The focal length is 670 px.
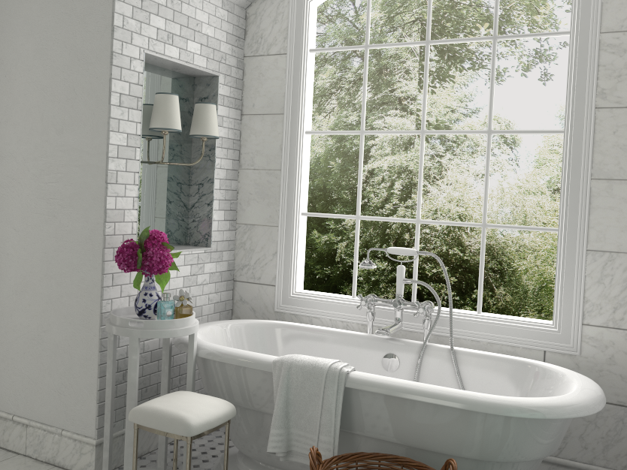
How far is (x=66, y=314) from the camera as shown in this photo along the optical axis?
3517 millimetres

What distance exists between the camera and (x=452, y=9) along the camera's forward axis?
887cm

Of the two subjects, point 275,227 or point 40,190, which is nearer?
point 40,190

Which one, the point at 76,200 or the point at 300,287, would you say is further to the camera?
the point at 300,287

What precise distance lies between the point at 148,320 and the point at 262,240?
4.60ft

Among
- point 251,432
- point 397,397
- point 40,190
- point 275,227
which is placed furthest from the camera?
point 275,227

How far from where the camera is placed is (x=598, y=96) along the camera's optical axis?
11.3ft

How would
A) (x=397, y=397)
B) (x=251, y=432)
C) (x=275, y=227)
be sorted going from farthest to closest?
(x=275, y=227) > (x=251, y=432) > (x=397, y=397)

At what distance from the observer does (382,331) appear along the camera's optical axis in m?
3.55

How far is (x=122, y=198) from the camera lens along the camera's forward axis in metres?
3.46

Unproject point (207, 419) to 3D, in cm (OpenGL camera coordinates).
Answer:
(-44, -77, -279)

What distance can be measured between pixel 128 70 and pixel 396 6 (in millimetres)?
6593

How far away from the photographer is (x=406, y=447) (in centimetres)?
291

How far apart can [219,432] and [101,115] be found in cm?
211

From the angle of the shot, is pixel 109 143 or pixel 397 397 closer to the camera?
pixel 397 397

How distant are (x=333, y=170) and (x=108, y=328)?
685cm

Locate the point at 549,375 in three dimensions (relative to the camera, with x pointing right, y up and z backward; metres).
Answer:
(1.12, -0.66, -3.23)

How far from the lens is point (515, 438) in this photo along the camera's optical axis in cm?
273

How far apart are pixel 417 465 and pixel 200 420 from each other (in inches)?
35.2

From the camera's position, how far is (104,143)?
3366mm

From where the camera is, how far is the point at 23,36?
362 cm

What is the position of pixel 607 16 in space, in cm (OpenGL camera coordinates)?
(149, 111, -340)

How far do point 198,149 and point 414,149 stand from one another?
541cm
